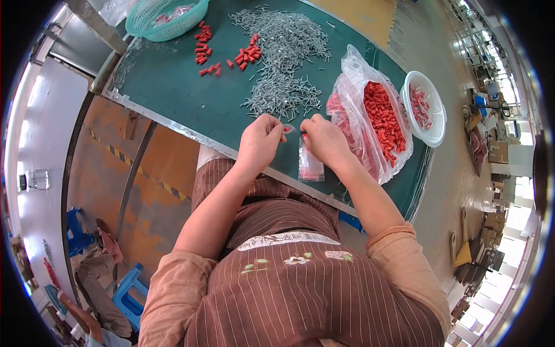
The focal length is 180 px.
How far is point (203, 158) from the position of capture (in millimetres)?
449

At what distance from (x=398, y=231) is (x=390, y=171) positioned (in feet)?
0.716

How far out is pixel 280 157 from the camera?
0.423 metres

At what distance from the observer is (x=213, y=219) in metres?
0.276

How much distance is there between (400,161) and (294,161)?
31.7cm

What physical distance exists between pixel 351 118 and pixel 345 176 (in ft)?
0.475

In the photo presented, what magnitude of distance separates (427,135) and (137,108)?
0.978 meters

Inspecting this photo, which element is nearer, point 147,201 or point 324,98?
point 324,98

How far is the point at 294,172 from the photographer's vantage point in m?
0.435

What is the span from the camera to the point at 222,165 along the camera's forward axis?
421mm

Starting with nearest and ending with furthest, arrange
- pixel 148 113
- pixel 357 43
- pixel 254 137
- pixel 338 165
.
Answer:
1. pixel 254 137
2. pixel 338 165
3. pixel 148 113
4. pixel 357 43

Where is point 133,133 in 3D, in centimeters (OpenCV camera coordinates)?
(-90.8, -27.3, 83.9)

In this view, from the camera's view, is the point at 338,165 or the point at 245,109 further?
the point at 245,109

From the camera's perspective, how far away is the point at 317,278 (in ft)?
0.581

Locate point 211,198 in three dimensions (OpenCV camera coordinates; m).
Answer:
(-0.108, 0.036, 0.285)

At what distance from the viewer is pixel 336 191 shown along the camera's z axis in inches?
17.89

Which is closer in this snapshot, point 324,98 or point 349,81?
point 349,81

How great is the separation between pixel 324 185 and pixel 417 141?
435 mm

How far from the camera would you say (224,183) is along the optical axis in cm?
28.3

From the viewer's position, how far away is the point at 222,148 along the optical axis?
40.1 cm

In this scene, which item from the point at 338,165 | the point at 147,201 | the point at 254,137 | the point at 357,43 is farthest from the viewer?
the point at 147,201

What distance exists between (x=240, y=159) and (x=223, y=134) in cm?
14.2

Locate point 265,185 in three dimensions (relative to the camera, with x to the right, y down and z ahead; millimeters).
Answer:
(-24, 20, 412)
